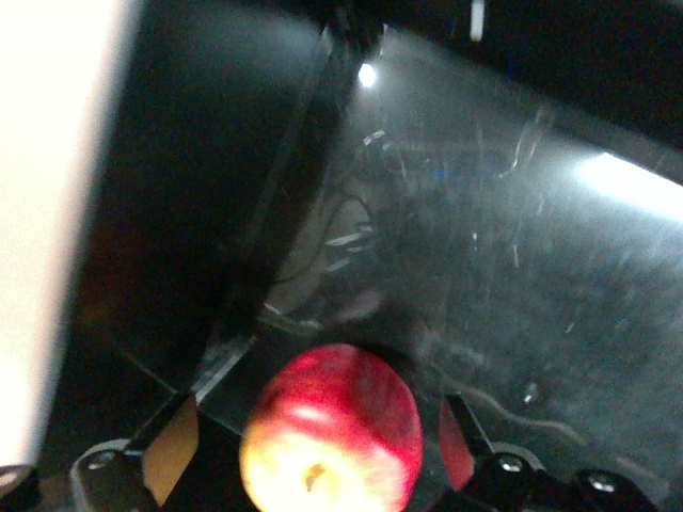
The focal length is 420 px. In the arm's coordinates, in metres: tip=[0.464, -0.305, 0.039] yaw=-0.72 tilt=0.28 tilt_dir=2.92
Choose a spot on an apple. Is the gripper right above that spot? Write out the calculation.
Apple: pixel (332, 431)
Spot straight below the gripper: (318, 416)
Error right in the picture ≈ 0.011 m
Error up in the picture ≈ 0.008 m (measured parallel to the ground, though from here the point appears below the landing spot)
Picture right, in the arm's axes = (cos(yaw), sin(yaw)) = (cos(-0.72), sin(-0.72)) = (0.752, -0.659)
Picture up, in the arm's axes = (-sin(yaw), cos(yaw)) = (0.659, 0.752)
Move = error right × picture right + error up × picture up = 0.011 × (0.752, -0.659) + 0.008 × (0.659, 0.752) = (0.014, -0.001) m
Target = tip + move = (0.464, -0.305) + (0.014, -0.001) = (0.478, -0.306) m
Distance to move = √(0.014² + (-0.001)²) = 0.014 m
Lined up (within 0.02 m)? 0.014 < 0.02, so yes
